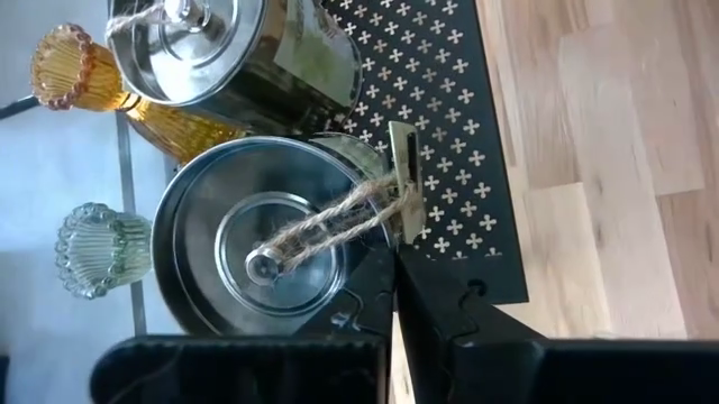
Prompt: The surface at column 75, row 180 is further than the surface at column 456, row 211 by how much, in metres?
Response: 1.518

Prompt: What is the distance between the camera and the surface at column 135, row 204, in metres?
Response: 1.549

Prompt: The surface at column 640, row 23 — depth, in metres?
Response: 0.246

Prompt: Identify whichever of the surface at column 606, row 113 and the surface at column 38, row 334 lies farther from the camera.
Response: surface at column 38, row 334

